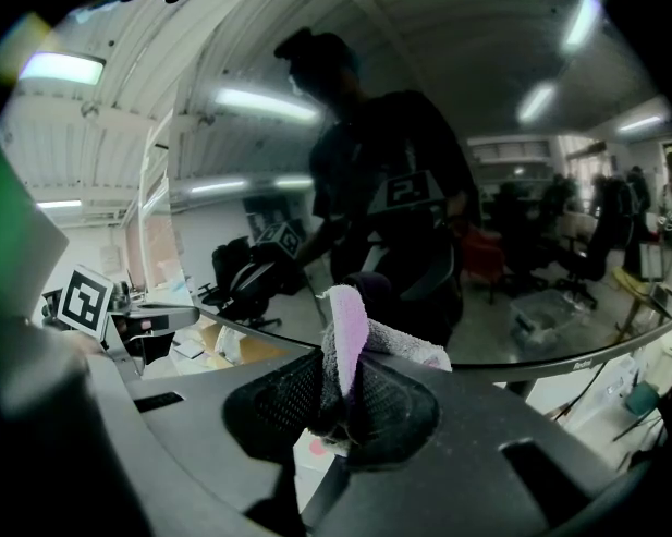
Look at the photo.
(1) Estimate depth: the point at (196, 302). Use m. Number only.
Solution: 0.326
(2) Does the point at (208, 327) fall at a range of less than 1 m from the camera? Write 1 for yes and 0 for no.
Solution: 1
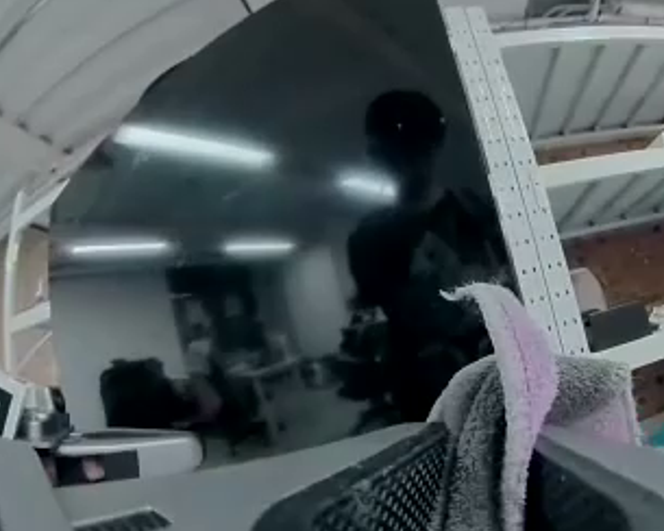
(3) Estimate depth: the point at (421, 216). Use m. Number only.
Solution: 0.336
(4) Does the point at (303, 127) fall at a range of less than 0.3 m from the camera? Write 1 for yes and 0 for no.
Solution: 0
